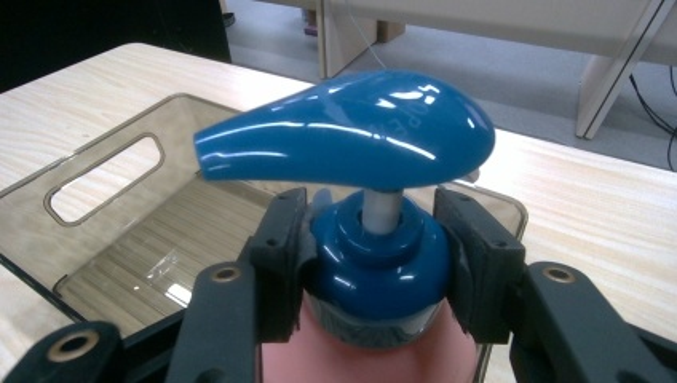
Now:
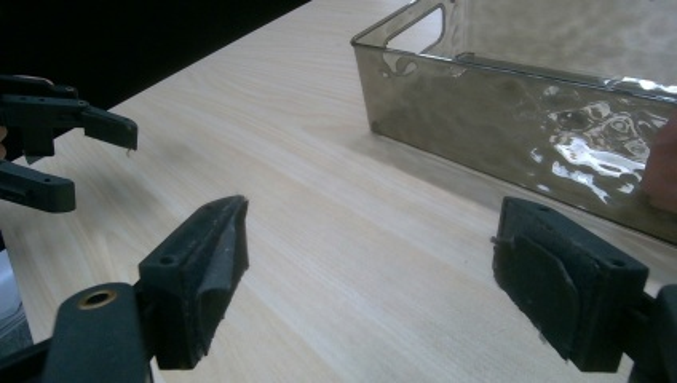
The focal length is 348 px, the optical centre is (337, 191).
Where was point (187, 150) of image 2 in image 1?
out of view
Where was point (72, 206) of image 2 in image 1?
out of view
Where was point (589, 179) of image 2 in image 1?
out of view
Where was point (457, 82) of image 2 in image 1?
[57, 304]
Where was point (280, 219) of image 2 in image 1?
out of view
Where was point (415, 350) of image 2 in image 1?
out of view
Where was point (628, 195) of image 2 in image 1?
out of view
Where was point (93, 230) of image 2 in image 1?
out of view
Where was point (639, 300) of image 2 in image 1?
on the gripper
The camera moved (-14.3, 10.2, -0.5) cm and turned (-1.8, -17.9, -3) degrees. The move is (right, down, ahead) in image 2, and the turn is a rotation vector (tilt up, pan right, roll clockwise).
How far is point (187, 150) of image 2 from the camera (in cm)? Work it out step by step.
Same point in image 1: out of view, so can't triangulate
Depth ≈ 33.7 cm
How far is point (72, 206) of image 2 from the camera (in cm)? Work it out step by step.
Same point in image 1: out of view, so can't triangulate
Depth ≈ 21.3 cm
